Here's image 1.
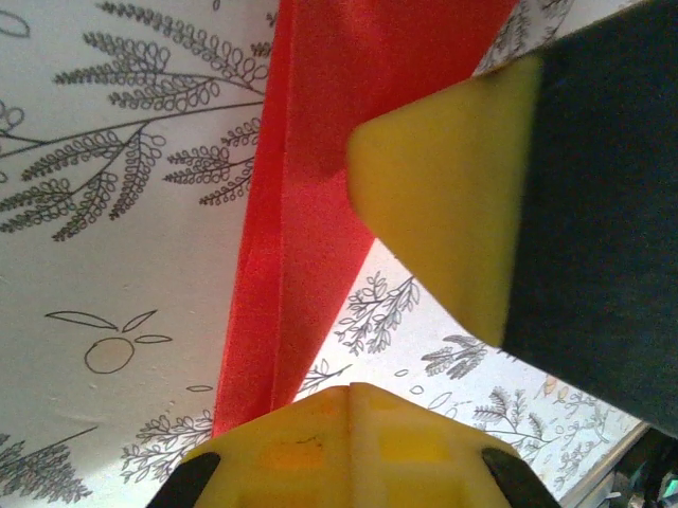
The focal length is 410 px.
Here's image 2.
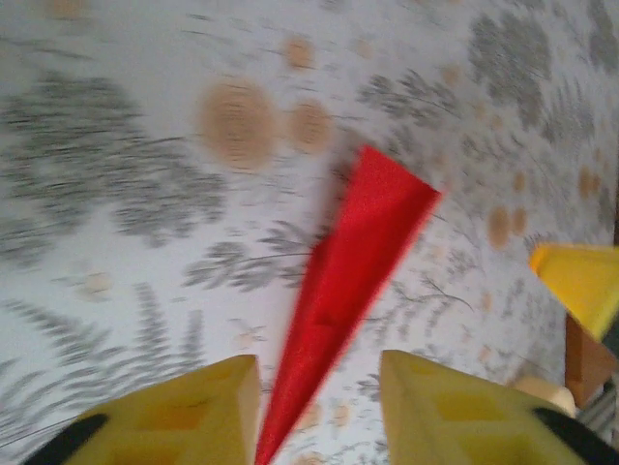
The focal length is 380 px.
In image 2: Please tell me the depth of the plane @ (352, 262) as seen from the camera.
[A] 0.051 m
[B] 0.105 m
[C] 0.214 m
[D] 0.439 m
[C]

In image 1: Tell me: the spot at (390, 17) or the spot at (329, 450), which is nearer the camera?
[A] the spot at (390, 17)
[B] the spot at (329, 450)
[B]

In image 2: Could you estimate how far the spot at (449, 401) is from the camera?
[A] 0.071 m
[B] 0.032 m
[A]

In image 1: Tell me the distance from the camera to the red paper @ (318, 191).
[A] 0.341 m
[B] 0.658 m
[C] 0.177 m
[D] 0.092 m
[D]

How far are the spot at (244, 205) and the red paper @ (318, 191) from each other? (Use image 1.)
0.017 m

